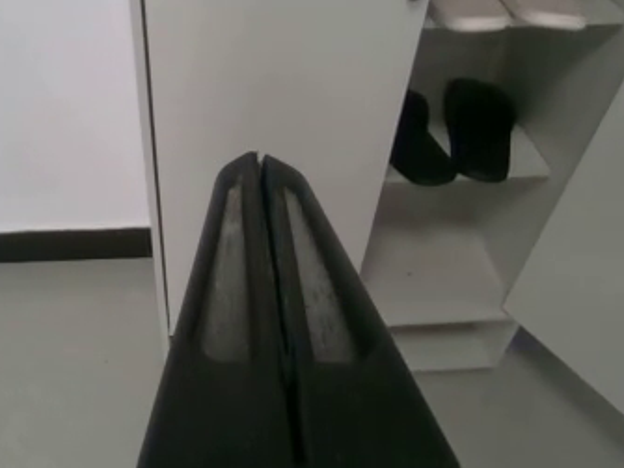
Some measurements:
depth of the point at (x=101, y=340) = 90.8cm.
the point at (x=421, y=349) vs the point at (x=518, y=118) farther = The point at (x=421, y=349).
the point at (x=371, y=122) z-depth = 58.4cm.
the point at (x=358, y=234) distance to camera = 69.3cm.
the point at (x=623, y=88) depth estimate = 63.5cm.
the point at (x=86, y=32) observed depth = 72.6cm.
